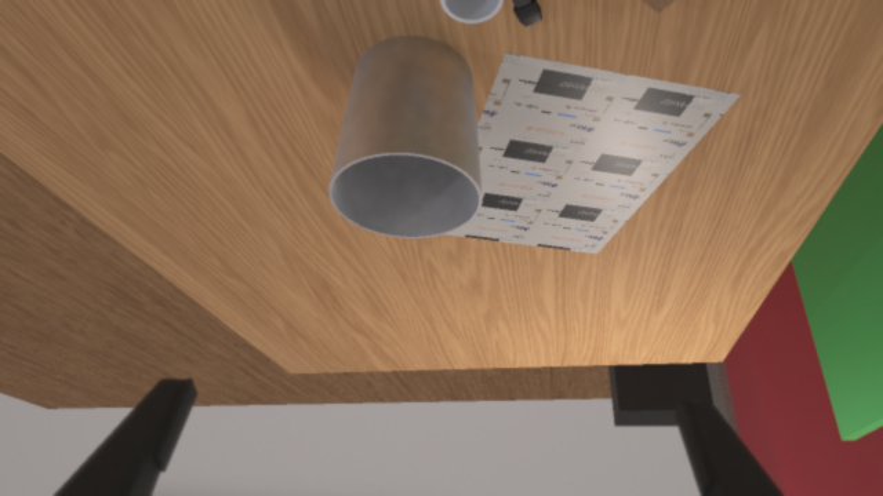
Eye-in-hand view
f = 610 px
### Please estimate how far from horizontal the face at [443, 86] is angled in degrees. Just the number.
86

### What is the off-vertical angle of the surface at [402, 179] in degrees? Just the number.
4

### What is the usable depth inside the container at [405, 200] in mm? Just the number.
119

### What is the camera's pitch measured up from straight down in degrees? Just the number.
61

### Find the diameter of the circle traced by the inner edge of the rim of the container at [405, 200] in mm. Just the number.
111

